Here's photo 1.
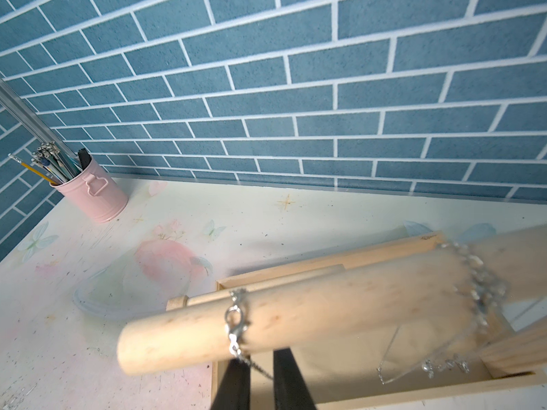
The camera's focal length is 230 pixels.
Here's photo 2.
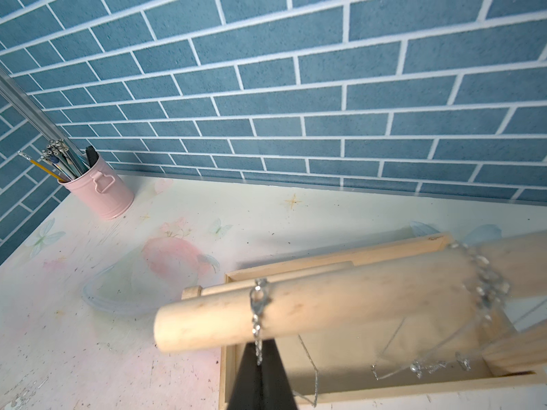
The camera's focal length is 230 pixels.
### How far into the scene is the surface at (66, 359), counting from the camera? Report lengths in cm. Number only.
33.3

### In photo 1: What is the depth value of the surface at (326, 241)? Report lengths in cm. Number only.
37.7

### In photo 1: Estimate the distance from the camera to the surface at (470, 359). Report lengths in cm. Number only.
24.7

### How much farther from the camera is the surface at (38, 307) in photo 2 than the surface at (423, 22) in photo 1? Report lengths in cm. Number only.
13.9

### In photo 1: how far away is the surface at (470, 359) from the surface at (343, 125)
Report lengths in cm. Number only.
30.3

